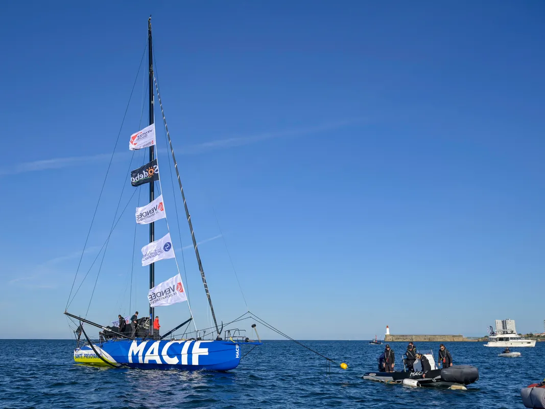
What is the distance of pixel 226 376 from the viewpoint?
96.8ft

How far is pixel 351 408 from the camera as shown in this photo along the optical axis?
21091 mm

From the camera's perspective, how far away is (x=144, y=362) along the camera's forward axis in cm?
3021

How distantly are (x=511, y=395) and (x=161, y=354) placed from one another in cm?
1950

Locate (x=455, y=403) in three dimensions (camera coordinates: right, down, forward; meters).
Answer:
(8.24, 8.99, 22.44)

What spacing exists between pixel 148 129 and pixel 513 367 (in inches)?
1568

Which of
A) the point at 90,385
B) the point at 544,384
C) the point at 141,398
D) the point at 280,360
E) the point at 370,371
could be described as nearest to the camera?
the point at 544,384

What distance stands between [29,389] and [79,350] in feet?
32.3

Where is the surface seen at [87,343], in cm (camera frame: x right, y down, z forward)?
(-1345, 1005, 3427)

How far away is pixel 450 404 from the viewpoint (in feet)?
72.1

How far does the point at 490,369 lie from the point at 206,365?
91.2 ft

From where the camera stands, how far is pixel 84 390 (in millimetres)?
23787

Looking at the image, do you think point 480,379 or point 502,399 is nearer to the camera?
point 502,399

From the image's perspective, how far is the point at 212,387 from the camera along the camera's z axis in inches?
972

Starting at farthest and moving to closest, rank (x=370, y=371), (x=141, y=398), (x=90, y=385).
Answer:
(x=370, y=371) > (x=90, y=385) > (x=141, y=398)

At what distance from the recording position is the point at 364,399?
23455mm

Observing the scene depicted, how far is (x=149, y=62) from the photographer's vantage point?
3825 cm

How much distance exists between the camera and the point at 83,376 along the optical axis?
29865 mm

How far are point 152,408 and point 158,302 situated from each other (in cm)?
1302

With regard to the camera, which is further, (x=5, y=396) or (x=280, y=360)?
(x=280, y=360)

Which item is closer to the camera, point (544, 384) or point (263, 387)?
point (544, 384)

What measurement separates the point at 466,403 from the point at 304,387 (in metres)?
9.14

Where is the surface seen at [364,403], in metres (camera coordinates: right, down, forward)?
(4.16, 9.02, 22.22)
